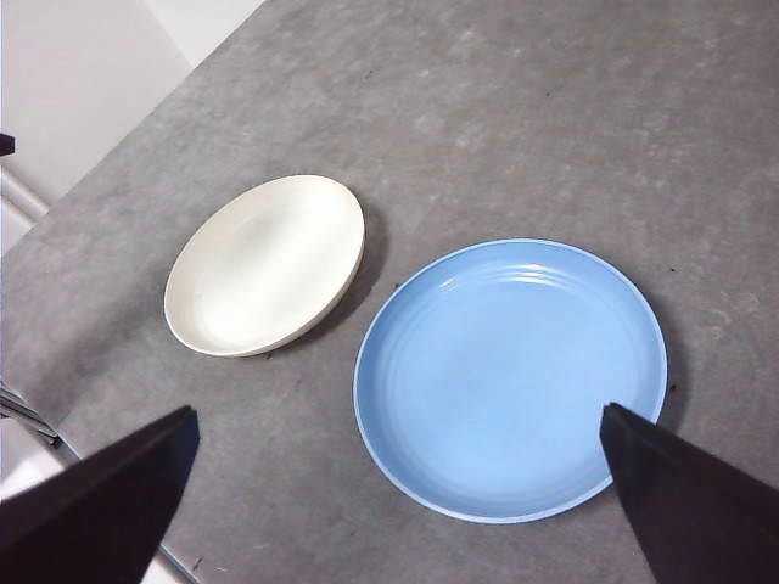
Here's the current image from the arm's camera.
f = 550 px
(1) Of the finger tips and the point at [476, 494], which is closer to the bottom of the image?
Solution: the point at [476, 494]
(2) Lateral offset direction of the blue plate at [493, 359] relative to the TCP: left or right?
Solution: right
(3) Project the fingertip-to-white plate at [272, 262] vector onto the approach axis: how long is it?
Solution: 0.389 m
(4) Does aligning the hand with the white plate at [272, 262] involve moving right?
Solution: no
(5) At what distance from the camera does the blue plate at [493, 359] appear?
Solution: 0.377 m
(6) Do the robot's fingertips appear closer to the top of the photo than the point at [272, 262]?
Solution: no
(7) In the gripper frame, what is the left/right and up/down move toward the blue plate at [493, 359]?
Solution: right by 0.064 m, down by 0.109 m
